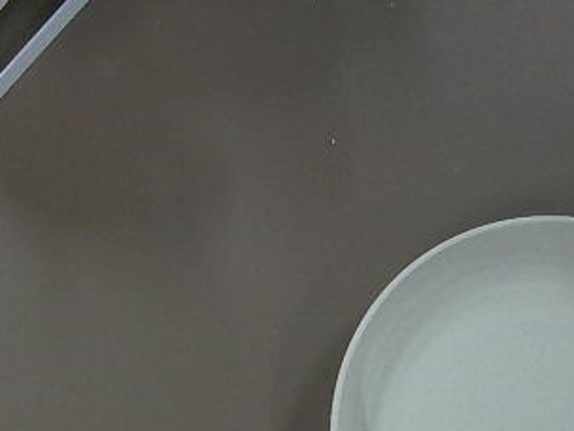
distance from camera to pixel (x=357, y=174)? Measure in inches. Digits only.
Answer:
16.7
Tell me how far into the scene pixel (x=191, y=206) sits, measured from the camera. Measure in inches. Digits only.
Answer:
16.5
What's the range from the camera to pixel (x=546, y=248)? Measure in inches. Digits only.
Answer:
16.0
